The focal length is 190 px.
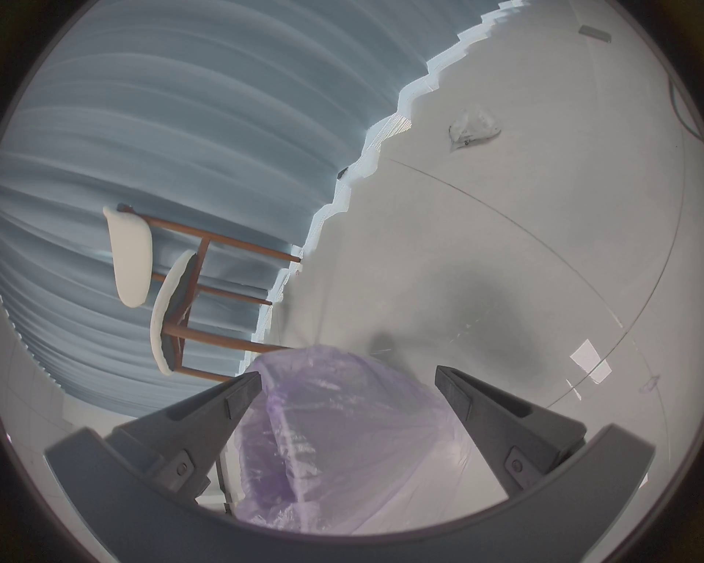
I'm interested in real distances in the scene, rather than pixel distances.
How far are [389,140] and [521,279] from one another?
57.2 cm

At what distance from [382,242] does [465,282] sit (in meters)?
0.225

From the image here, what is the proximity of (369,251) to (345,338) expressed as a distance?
22.3cm

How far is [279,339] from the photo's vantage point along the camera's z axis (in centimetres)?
79.7

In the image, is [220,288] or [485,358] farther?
[220,288]

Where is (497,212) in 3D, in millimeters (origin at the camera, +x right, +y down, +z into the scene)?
(239, -113, 251)

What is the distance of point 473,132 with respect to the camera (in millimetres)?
269

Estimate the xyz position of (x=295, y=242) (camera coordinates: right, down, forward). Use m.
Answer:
(-0.221, -0.157, 0.733)

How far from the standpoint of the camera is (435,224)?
0.343 metres

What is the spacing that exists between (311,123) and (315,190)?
215mm

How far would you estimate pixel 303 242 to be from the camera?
0.750m

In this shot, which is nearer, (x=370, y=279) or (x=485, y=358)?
(x=485, y=358)

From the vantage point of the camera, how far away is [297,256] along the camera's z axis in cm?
81.7

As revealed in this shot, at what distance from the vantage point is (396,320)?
363 millimetres

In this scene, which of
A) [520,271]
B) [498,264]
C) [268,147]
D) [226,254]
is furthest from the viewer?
[226,254]

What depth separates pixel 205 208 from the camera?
0.515 m

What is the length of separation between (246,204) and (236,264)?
0.321m

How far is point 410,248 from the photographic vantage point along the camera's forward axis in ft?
1.240

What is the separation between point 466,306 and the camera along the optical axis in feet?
0.871

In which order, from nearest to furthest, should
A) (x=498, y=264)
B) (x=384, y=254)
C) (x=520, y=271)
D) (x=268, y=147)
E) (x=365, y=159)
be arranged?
(x=520, y=271)
(x=498, y=264)
(x=384, y=254)
(x=268, y=147)
(x=365, y=159)

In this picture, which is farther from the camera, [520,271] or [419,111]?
[419,111]

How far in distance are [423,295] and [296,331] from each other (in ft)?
1.670

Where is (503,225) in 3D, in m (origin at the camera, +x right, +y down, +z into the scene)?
(0.238, -0.088, 0.241)
